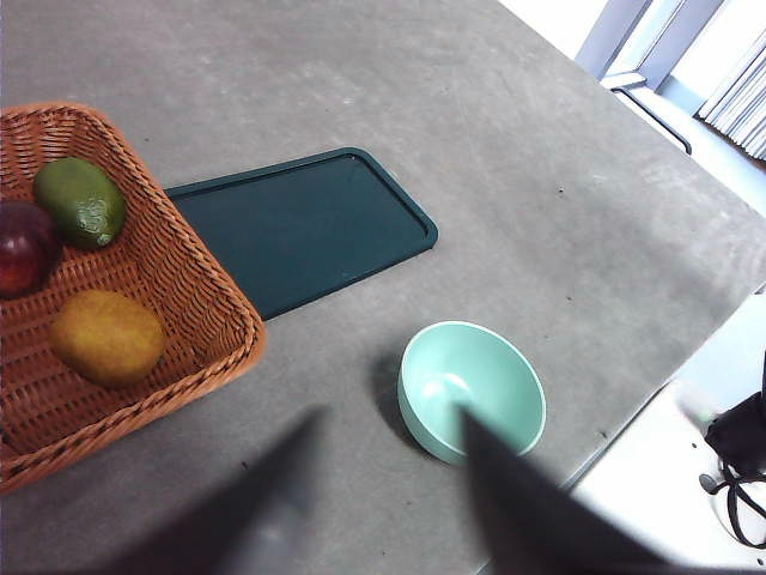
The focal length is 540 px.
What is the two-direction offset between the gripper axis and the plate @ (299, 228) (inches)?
Left: 3.6 inches, then down: 2.4 inches
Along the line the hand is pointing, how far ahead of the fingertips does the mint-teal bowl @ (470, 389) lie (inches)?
11.9 inches
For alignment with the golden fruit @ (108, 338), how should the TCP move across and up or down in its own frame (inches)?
Left: 7.1 inches, then down: 3.1 inches
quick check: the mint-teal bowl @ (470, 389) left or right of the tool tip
Right
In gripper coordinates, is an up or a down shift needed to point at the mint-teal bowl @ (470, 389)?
Down
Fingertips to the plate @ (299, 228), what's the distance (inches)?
17.0 inches
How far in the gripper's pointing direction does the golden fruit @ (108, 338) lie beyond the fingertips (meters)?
0.208 meters
